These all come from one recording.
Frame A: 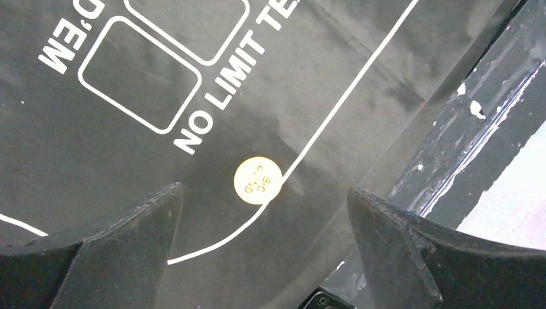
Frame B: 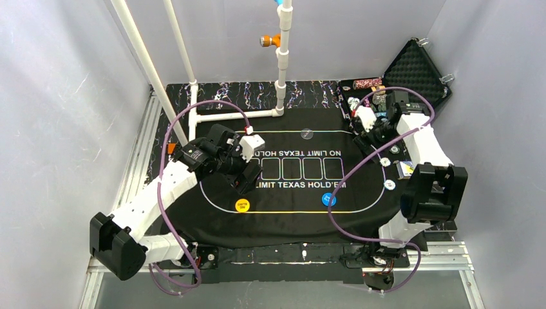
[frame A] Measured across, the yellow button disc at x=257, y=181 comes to 5.1 centimeters.
